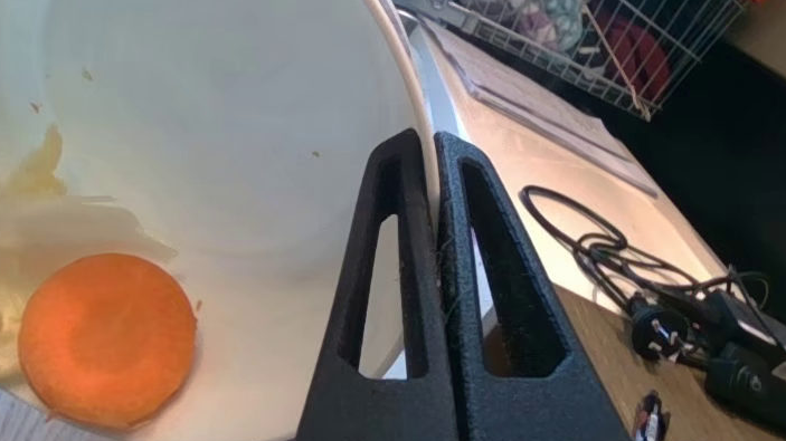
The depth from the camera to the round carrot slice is 6 inches.
